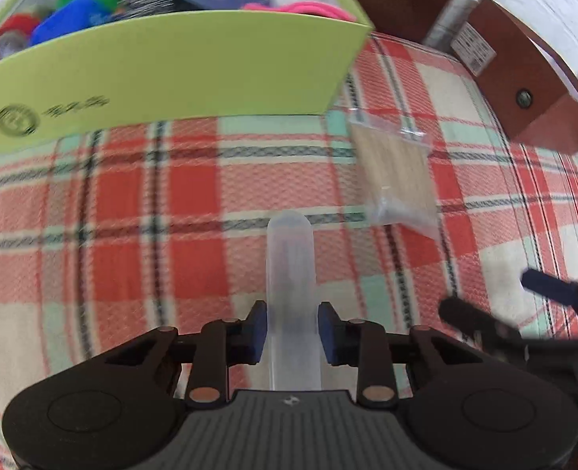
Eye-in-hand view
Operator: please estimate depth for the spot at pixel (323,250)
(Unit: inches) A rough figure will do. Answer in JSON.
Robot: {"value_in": 7}
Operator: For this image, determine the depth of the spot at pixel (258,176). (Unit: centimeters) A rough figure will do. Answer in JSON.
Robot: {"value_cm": 19}
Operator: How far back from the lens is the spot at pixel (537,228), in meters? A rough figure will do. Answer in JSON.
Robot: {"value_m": 0.25}
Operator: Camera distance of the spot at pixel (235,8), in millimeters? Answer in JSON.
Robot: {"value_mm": 132}
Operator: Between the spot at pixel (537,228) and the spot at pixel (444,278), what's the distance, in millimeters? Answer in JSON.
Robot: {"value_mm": 178}
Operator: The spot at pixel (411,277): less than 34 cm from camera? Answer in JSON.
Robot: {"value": true}
